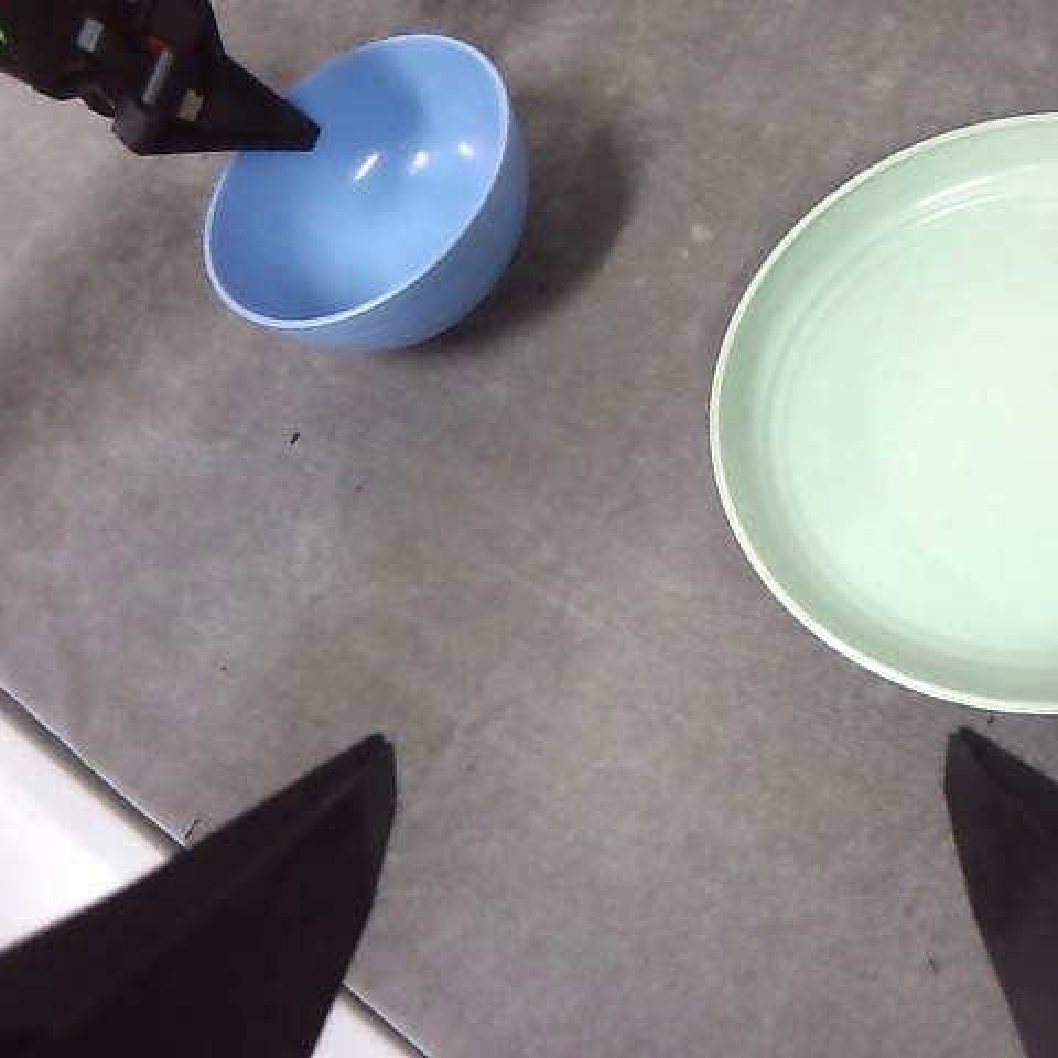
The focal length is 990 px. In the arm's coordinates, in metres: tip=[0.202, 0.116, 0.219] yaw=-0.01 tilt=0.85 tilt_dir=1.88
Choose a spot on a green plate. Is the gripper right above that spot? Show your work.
Green plate: pixel (1039, 406)
Spot straight below the gripper: (896, 889)
Gap right in the picture ≈ 0.060 m
Gap up in the picture ≈ 0.146 m
Picture right, in the arm's axes = (cos(yaw), sin(yaw)) = (cos(-0.01), sin(-0.01)) = (1.000, -0.010)
Picture up, in the arm's axes = (-sin(yaw), cos(yaw)) = (0.010, 1.000)
Move = gap right × picture right + gap up × picture up = 0.060 × (1.000, -0.010) + 0.146 × (0.010, 1.000) = (0.061, 0.145) m
Target = tip + move = (0.202, 0.116) + (0.061, 0.145) = (0.263, 0.261) m
Distance to move = √(0.061² + 0.145²) = 0.157 m
Lined up (within 0.02 m)? 0.157 ≥ 0.02, so no
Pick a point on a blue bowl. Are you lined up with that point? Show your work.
Blue bowl: pixel (369, 186)
Spot straight below the gripper: (896, 889)
Gap right in the picture ≈ -0.194 m
Gap up in the picture ≈ 0.287 m
Picture right, in the arm's axes = (cos(yaw), sin(yaw)) = (cos(-0.01), sin(-0.01)) = (1.000, -0.010)
Picture up, in the arm's axes = (-sin(yaw), cos(yaw)) = (0.010, 1.000)
Move = gap right × picture right + gap up × picture up = -0.194 × (1.000, -0.010) + 0.287 × (0.010, 1.000) = (-0.191, 0.289) m
Target = tip + move = (0.202, 0.116) + (-0.191, 0.289) = (0.011, 0.405) m
Distance to move = √((-0.191)² + 0.289²) = 0.346 m
Lined up (within 0.02 m)? 0.346 ≥ 0.02, so no
